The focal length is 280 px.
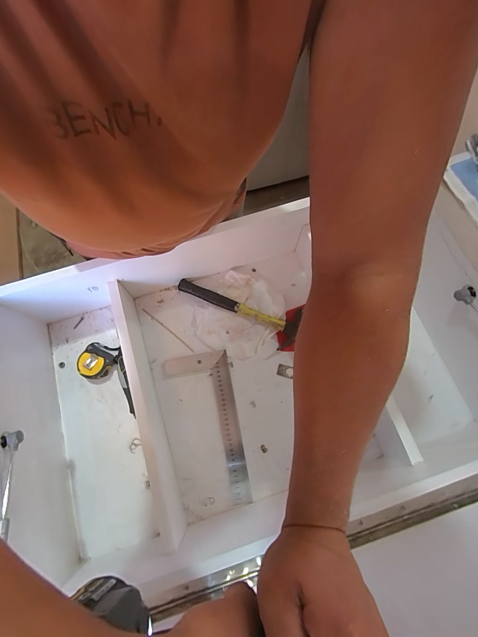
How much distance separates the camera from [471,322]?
0.52m

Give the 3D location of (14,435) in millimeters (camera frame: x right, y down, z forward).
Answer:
(-360, 188, 444)

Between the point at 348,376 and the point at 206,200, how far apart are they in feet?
0.74

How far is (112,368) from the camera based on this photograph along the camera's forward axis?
609mm

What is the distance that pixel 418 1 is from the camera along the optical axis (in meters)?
0.14

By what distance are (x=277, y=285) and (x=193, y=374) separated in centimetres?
28.7

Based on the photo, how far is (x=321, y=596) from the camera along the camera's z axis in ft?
0.59

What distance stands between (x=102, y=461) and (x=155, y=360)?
0.22 m

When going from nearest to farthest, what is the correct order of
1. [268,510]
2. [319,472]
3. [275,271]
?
1. [319,472]
2. [268,510]
3. [275,271]

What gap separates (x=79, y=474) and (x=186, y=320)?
37.6cm

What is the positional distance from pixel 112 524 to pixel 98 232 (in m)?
0.52

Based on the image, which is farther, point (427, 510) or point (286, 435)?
point (286, 435)

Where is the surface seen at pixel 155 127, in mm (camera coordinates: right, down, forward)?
(-64, -145, 215)

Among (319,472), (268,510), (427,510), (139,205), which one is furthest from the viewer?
(268,510)

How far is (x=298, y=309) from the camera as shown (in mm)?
634

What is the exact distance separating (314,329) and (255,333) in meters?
0.38

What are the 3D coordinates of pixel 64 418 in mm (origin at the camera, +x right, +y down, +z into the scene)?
(-374, 214, 595)

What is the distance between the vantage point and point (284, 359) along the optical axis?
63.5 centimetres

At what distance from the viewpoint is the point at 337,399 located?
231 millimetres

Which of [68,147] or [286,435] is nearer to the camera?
[68,147]

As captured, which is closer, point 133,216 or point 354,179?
point 354,179

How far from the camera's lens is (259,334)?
63.8 cm

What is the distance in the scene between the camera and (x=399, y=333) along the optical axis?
22.7 cm
